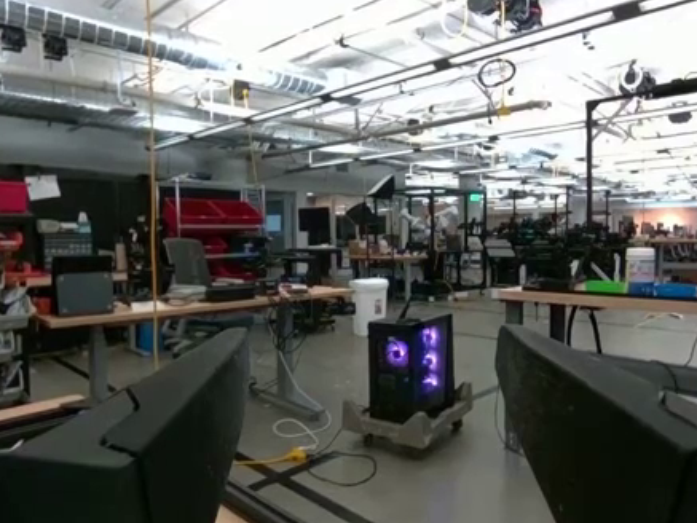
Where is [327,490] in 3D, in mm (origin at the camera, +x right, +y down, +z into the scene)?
(-87, 929, 2094)

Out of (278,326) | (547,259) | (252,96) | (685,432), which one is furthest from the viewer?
(252,96)

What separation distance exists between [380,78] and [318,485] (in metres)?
3.657

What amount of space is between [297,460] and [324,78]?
11.600 feet

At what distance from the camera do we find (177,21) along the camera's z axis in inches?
149.38

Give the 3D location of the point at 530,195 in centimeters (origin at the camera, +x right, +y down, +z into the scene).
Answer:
(175.9, -64.5, 510.4)

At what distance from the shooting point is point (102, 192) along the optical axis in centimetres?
446.1

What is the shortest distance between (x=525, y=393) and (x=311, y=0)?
397.1 cm

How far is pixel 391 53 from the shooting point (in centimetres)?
443.7

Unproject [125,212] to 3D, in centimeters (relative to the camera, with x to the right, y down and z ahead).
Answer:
(-203.5, -44.3, 457.6)

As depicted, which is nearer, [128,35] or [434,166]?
[128,35]

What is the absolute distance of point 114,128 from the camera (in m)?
4.820

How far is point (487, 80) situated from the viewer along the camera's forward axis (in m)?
4.730

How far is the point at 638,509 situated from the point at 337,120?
530.1cm

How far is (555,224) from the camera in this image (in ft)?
16.199

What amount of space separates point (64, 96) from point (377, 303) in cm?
317.1

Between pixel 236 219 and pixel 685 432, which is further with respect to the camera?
pixel 236 219

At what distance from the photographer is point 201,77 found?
4609mm

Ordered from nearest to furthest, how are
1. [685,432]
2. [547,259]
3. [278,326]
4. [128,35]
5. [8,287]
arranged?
[685,432] < [8,287] < [547,259] < [278,326] < [128,35]

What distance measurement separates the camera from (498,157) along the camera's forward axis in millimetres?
5163

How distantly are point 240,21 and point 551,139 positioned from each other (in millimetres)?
3133

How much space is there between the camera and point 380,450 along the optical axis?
245.6cm

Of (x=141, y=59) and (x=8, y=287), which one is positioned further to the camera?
(x=141, y=59)
